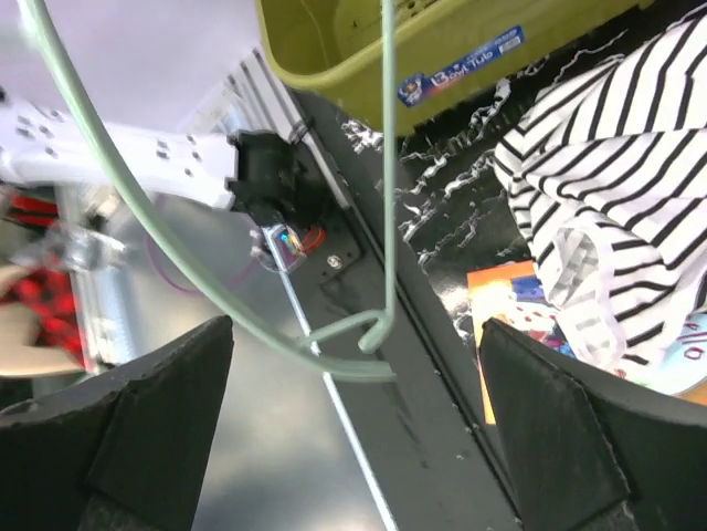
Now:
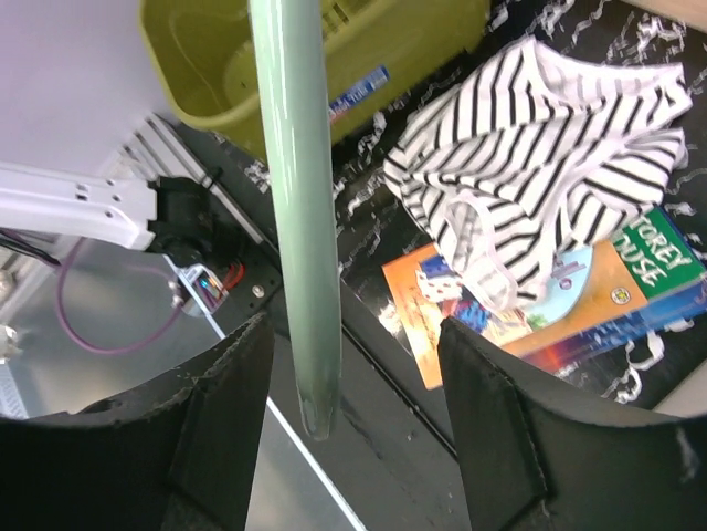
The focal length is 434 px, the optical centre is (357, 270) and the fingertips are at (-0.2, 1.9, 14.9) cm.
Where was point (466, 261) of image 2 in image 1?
[569, 296]
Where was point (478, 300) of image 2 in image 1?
[572, 346]
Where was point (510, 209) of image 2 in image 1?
[643, 252]
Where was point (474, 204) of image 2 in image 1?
[594, 237]
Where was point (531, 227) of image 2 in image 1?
[666, 278]
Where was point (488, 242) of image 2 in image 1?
[602, 287]
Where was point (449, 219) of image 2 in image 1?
[557, 242]
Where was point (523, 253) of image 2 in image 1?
[645, 306]
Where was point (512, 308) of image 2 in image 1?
[613, 368]
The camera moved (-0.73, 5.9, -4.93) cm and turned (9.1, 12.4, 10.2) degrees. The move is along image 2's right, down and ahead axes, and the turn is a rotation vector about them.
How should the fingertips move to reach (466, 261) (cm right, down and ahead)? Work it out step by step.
Match in image 1: (569, 296)
Lens distortion: small
With the camera's turn undone = (569, 296) rotated by (-9.1, -12.4, -10.2) degrees = (472, 334)
Disparity in y = 334 - 261 = 73 px
Pixels from centre = 334 - 270 = 64 px
Depth = (focal length * move down - pixels from centre * move ahead) / disparity = (434 * 5.9 - 64 * (-4.93)) / 73 = (2560.6 - (-315.52)) / 73 = 2876.12 / 73 = 39.4 cm
Right of the camera = (x - centre x) * depth / focal length = (466 - 357) * 39.4 / 434 = 9.9 cm
Down from the camera = (y - centre y) * depth / focal length = (261 - 270) * 39.4 / 434 = -0.8 cm
From the fingertips = (right, down, depth) - fingertips = (9.9, -0.8, 39.4) - (-0.2, 1.9, 14.9) = (10.1, -2.7, 24.5) cm
Between the fingers? no
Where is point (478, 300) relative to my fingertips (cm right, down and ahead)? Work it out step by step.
Match in image 1: (572, 346)
Lens distortion: small
With the camera's turn undone = (572, 346) rotated by (-9.1, -12.4, -10.2) degrees = (485, 380)
Disparity in y = 380 - 300 = 80 px
Pixels from centre = 380 - 270 = 110 px
Depth = (focal length * move down - pixels from centre * move ahead) / disparity = (434 * 5.9 - 110 * (-4.93)) / 80 = (2560.6 - (-542.3)) / 80 = 3102.9 / 80 = 38.8 cm
Right of the camera = (x - centre x) * depth / focal length = (478 - 357) * 38.8 / 434 = 10.8 cm
Down from the camera = (y - centre y) * depth / focal length = (300 - 270) * 38.8 / 434 = 2.7 cm
From the fingertips = (right, down, depth) - fingertips = (10.8, 2.7, 38.8) - (-0.2, 1.9, 14.9) = (11.0, 0.8, 23.9) cm
Between the fingers? no
